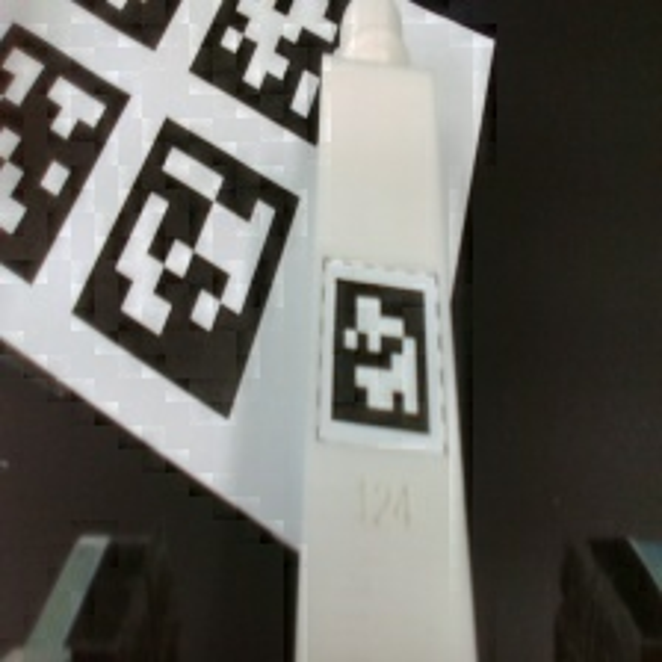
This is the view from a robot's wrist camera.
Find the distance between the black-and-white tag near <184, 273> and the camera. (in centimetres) The distance from the camera to the black-and-white tag near <184, 273> is 13.6 centimetres.
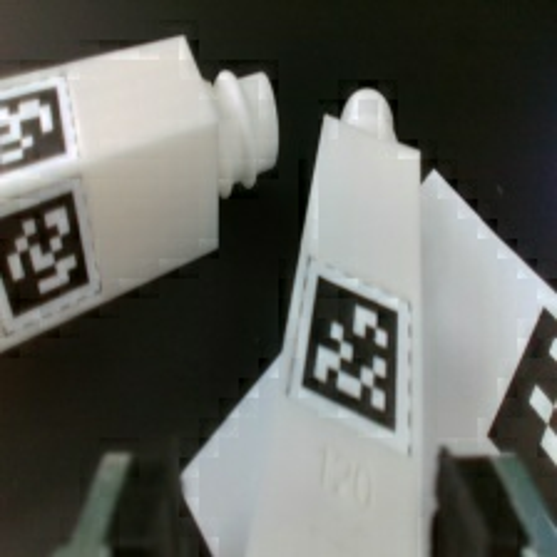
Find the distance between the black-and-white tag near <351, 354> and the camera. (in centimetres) The distance from the camera to the black-and-white tag near <351, 354> is 8.7 centimetres.
